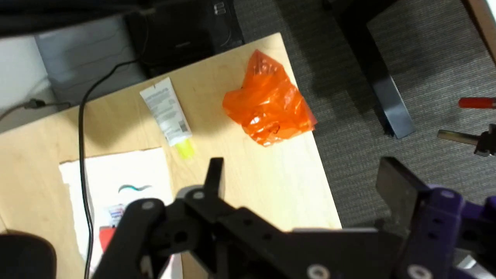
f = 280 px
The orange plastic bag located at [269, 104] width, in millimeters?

About 117 mm.

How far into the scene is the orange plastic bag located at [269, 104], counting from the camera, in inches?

That's 16.0 in.

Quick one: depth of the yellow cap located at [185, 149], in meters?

Estimated at 0.435 m.

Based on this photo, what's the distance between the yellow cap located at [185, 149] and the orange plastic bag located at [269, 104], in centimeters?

Estimated: 14.5 cm.

